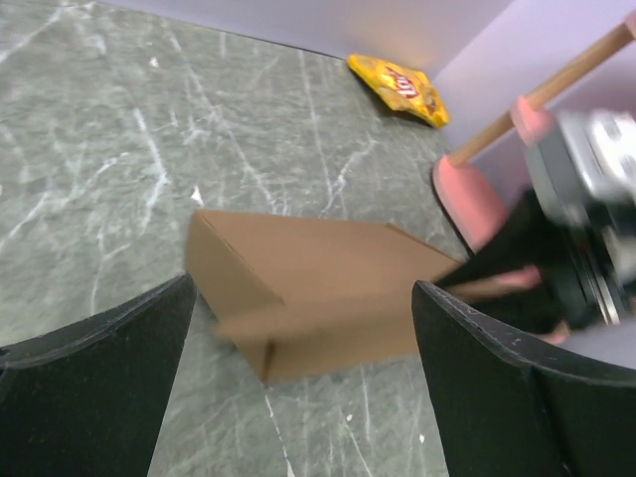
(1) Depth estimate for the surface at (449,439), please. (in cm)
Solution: 10.8 centimetres
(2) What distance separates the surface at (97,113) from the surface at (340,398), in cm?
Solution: 40.4 centimetres
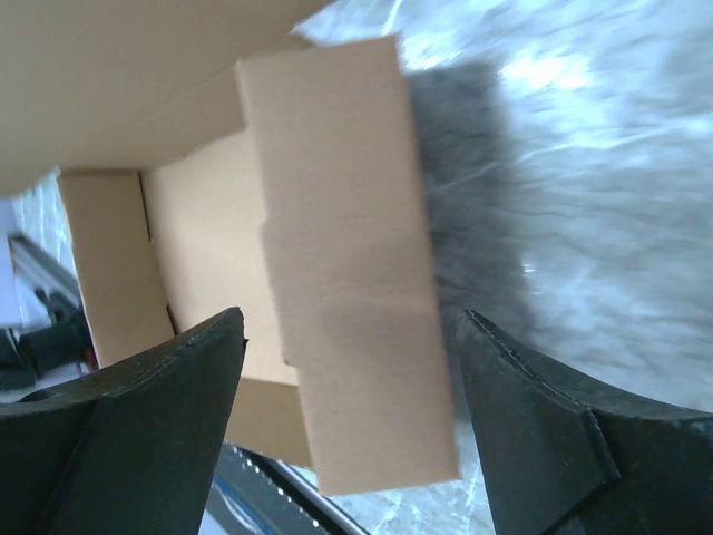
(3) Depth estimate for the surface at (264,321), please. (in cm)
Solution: 31.8 centimetres
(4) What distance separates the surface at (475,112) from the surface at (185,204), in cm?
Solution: 25.4 centimetres
